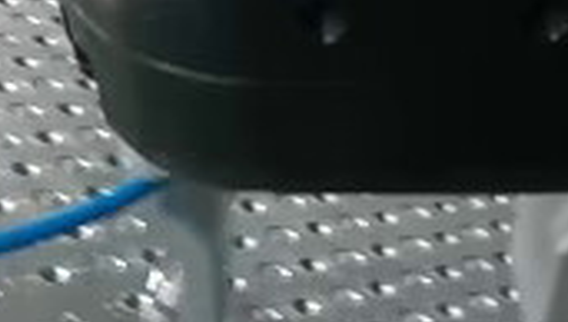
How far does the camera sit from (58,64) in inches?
12.77

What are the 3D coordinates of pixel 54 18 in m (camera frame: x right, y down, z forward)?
(-0.079, -0.049, 0.357)

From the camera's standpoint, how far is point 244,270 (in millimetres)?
257

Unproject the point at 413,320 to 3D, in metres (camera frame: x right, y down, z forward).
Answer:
(0.035, 0.042, 0.266)

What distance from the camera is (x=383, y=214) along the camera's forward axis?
0.31 meters

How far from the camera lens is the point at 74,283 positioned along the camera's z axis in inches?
9.09

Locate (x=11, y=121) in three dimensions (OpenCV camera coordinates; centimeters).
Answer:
(-7.6, -1.1, 28.5)

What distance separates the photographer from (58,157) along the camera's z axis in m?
0.28

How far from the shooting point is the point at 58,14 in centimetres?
35.9

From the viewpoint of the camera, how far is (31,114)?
29.5 centimetres

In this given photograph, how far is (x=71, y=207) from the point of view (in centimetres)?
25.6

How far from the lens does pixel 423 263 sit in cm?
29.0
